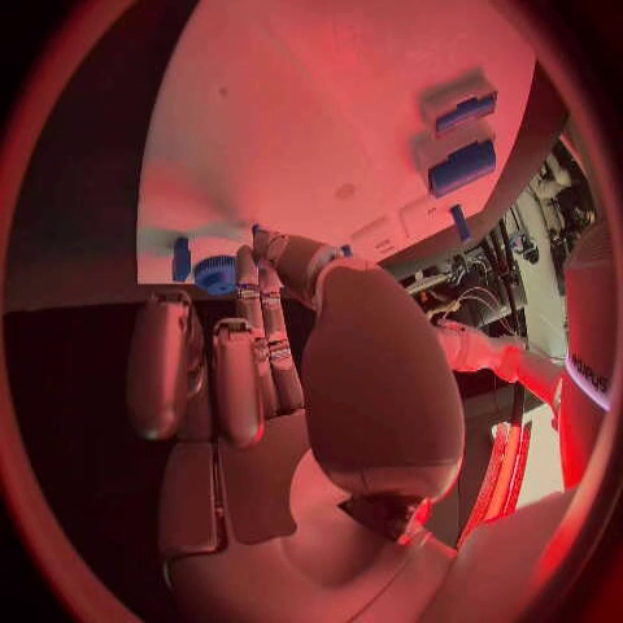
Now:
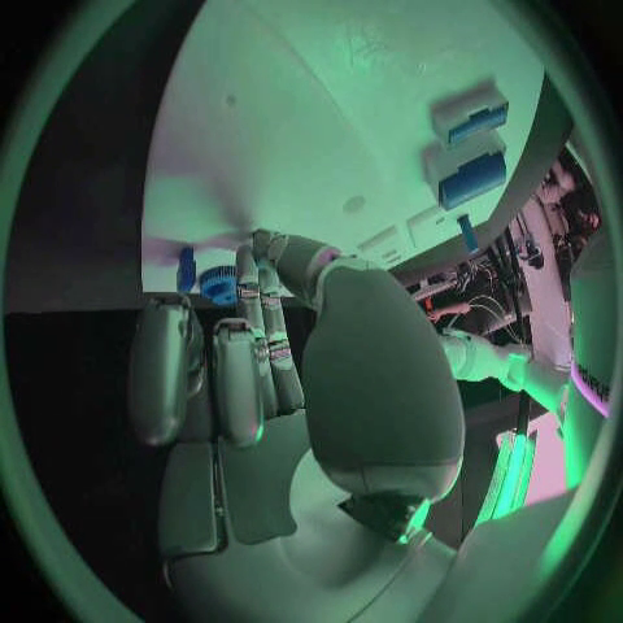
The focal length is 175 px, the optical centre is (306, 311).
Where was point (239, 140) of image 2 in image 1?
[232, 131]
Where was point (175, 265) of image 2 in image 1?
[170, 255]
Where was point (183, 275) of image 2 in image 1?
[178, 265]
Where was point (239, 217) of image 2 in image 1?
[233, 207]
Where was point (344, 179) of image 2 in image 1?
[334, 168]
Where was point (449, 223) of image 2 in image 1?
[441, 213]
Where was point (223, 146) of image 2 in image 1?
[217, 137]
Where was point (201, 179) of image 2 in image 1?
[196, 170]
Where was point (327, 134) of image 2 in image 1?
[317, 124]
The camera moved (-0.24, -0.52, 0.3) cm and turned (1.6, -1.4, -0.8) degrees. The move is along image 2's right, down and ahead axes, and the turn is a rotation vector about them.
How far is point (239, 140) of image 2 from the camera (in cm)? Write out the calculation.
Same point in image 1: (232, 131)
Lens distortion: too large to triangulate
Depth by eye: about 6.8 cm
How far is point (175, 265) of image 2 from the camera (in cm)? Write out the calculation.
Same point in image 1: (170, 255)
Lens distortion: too large to triangulate
Depth by eye: about 13.3 cm
